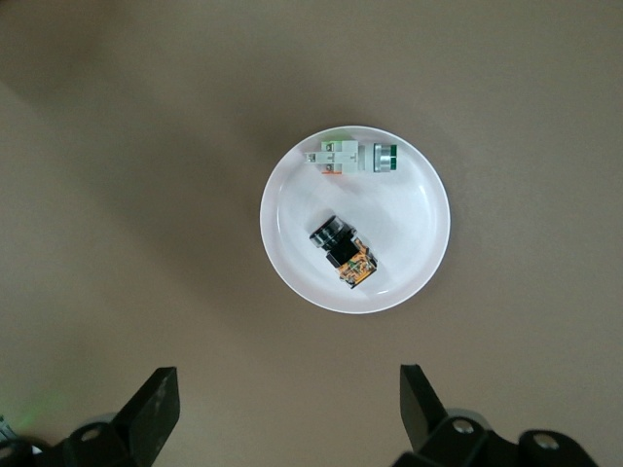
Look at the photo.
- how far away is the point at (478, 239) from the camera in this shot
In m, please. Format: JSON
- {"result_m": 0.360}
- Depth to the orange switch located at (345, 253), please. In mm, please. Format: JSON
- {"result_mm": 364}
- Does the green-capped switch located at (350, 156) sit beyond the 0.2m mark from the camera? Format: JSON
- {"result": true}
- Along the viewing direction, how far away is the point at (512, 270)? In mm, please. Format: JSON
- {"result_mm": 358}
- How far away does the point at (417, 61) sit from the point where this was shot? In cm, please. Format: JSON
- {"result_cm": 34.0}
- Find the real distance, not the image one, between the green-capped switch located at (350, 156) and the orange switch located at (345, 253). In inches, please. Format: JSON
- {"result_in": 3.6}
